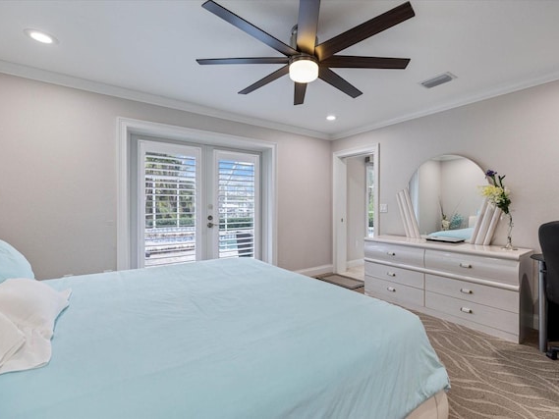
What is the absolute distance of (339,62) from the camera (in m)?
1.88

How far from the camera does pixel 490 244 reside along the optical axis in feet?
9.40

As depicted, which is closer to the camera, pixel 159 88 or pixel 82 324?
pixel 82 324

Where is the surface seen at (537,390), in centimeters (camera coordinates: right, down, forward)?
(175, 122, 171)

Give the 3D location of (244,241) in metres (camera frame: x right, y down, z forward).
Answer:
(-0.55, 0.52, 4.30)

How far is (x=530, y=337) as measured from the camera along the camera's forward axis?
2.42 m

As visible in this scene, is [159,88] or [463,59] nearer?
[463,59]

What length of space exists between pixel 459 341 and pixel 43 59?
4.56 m

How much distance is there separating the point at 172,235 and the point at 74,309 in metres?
2.18

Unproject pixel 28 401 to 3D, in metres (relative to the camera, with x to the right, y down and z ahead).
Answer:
(-0.70, 0.54, 0.79)

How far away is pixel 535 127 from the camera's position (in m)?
2.58

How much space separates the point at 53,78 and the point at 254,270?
9.08ft

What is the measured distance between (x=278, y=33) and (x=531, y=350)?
337cm

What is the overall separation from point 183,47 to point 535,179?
3578 mm

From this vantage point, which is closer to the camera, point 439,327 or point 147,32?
point 147,32

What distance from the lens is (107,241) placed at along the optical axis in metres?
3.07

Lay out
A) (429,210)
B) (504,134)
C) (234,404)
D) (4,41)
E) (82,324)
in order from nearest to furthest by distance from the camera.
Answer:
(234,404), (82,324), (4,41), (504,134), (429,210)

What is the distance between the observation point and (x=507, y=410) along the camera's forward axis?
156cm

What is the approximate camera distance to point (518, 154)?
8.85 ft

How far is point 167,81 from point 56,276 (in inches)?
90.3

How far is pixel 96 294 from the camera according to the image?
5.66 ft

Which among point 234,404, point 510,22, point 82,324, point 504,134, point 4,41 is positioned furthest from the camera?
point 504,134

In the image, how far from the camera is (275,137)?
14.0ft
